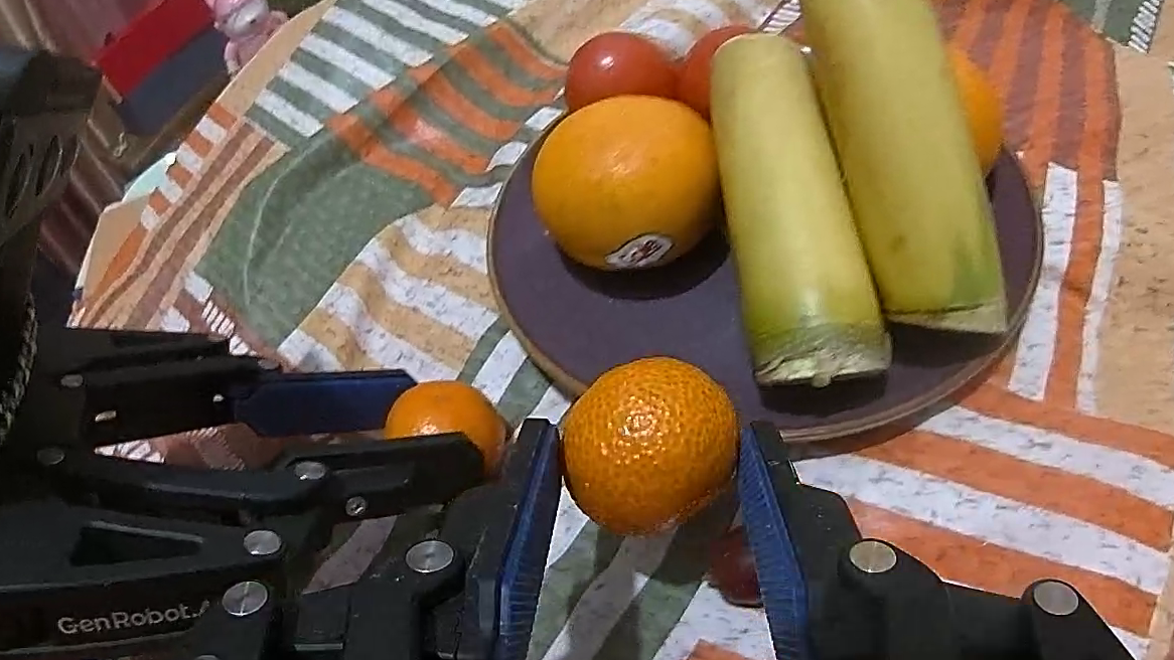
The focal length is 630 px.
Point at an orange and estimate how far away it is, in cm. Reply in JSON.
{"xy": [647, 442], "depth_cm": 11.0}
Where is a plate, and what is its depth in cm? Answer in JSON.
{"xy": [574, 319], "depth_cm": 19.1}
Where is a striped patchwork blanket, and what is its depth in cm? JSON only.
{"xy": [345, 183], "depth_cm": 27.0}
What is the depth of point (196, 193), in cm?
31.8
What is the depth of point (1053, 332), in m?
0.163
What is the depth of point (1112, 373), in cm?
15.3
